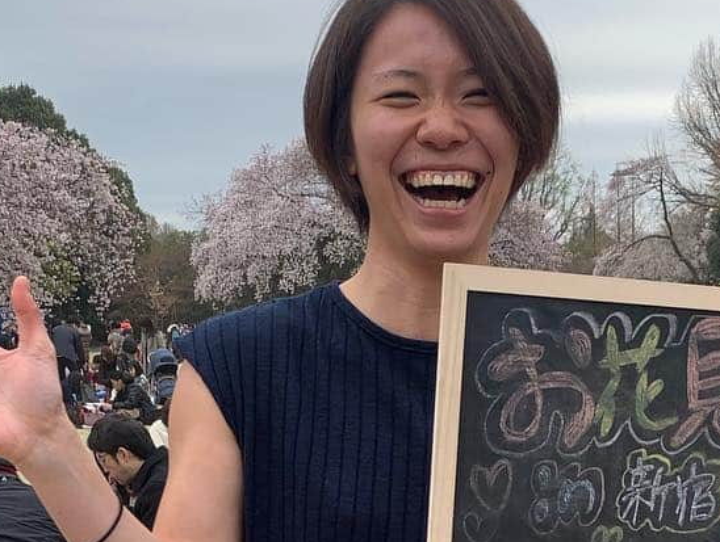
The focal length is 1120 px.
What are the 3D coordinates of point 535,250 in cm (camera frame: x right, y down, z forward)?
(577, -69, 3666)

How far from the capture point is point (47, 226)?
22.7 metres

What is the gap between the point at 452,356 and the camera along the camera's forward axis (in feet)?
4.18

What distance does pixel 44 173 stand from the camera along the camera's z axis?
75.5ft

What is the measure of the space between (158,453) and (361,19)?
4922 millimetres

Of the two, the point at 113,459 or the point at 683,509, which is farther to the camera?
the point at 113,459

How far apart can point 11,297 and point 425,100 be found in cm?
56

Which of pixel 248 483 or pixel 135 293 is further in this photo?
pixel 135 293

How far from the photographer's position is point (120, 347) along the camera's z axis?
70.7 feet

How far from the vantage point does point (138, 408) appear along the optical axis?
466 inches

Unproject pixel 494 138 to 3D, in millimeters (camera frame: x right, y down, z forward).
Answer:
(168, -165, 1405)

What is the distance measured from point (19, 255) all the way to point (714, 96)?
109 ft

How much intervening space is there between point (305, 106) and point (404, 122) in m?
0.21

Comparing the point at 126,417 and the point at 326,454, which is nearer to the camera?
the point at 326,454

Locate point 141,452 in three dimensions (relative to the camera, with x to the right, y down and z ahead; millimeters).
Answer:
(-1169, 972, 5993)

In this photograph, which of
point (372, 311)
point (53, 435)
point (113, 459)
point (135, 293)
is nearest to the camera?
point (53, 435)

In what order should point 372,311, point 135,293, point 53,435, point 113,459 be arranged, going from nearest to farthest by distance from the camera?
point 53,435
point 372,311
point 113,459
point 135,293

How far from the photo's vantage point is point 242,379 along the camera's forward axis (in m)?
1.40

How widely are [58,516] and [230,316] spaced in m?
0.38

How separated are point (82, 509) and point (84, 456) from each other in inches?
2.4

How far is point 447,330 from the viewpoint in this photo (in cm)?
127

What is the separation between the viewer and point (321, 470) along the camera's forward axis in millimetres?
1355

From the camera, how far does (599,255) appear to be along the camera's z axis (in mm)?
46455
